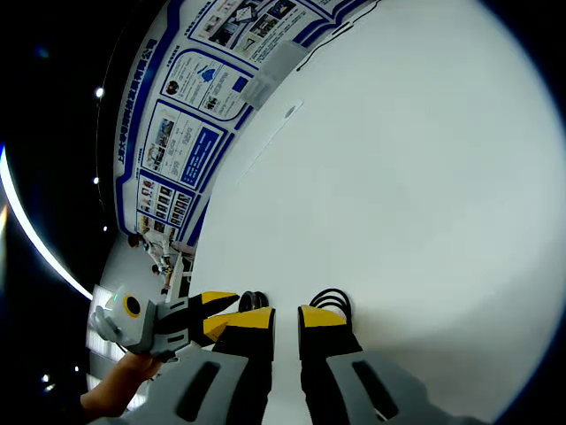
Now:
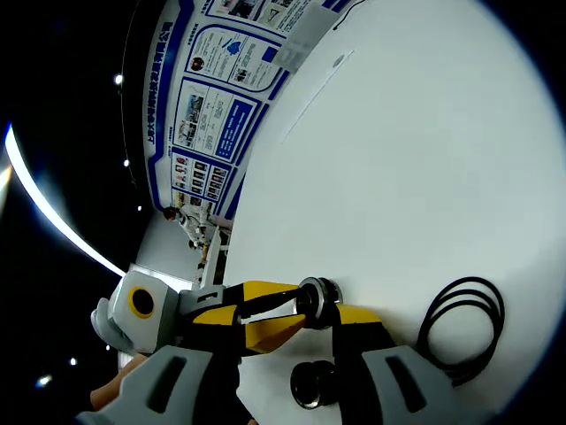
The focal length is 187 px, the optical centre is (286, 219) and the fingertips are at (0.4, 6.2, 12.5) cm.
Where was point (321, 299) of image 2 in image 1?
[252, 305]
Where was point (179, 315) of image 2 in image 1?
[157, 319]
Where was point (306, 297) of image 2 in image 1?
[244, 304]
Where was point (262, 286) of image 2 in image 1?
[214, 295]
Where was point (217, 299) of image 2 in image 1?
[184, 305]
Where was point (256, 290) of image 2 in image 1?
[210, 298]
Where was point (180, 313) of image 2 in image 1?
[158, 318]
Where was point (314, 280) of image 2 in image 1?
[249, 293]
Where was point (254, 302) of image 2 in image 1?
[208, 304]
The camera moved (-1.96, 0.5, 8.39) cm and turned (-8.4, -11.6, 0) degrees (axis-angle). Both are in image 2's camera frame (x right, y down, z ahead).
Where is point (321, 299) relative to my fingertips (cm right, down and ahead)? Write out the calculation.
In image 1: (252, 305)
Lens distortion: too large to triangulate
Estimated depth ≈ 12.2 cm
Right of the camera ≈ 2.4 cm
Down from the camera ≈ 5.6 cm
Offset = (right, down, depth) - fingertips = (2.4, 5.6, 12.2) - (0.4, 6.2, 12.5) = (2.0, -0.6, -0.3) cm
Would closing now pinch that exact spot? maybe
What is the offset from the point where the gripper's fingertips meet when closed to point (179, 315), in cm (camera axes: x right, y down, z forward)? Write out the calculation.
In image 1: (157, 319)
Lens distortion: too large to triangulate
Estimated depth ≈ 14.7 cm
Right of the camera ≈ -10.7 cm
Down from the camera ≈ 9.6 cm
Offset = (right, down, depth) - fingertips = (-10.7, 9.6, 14.7) - (0.4, 6.2, 12.5) = (-11.1, 3.4, 2.2) cm
Would closing now pinch that exact spot? no
